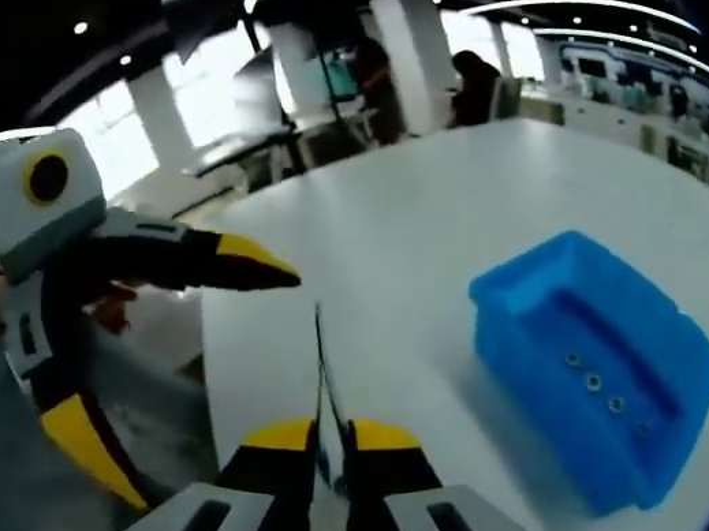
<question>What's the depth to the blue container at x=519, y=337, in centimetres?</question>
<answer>12.9 centimetres</answer>
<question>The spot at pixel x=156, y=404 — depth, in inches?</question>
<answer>6.1 inches</answer>
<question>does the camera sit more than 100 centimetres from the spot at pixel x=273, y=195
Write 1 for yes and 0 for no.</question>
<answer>0</answer>
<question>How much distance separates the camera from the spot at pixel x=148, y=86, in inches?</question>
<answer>100.5 inches</answer>
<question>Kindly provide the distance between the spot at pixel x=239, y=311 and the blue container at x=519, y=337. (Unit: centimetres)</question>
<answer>25.4 centimetres</answer>
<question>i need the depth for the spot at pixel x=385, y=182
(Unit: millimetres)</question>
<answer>502 millimetres</answer>
